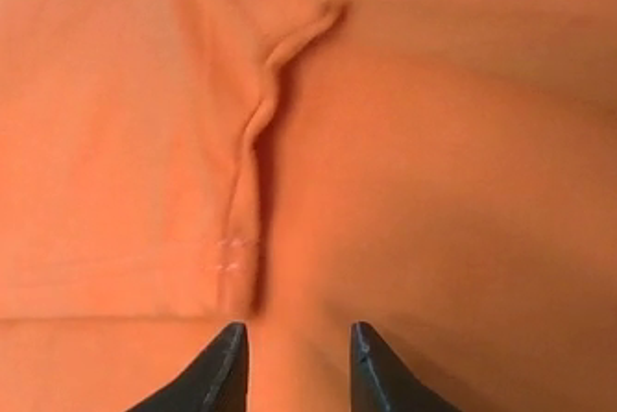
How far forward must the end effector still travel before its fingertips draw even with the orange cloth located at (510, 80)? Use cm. 2.9cm
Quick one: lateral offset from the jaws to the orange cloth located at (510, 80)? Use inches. Right 1.6in
